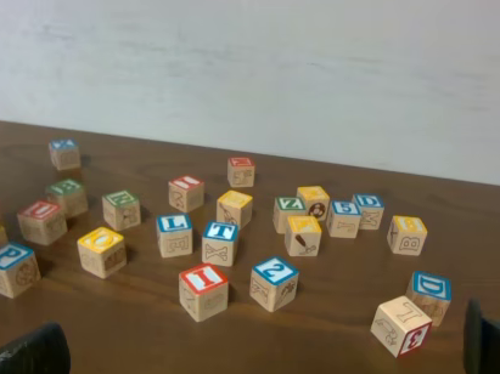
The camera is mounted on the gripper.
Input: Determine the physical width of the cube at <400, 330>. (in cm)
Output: 4.5 centimeters or so.
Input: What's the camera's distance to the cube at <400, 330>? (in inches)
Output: Close to 11.5 inches.
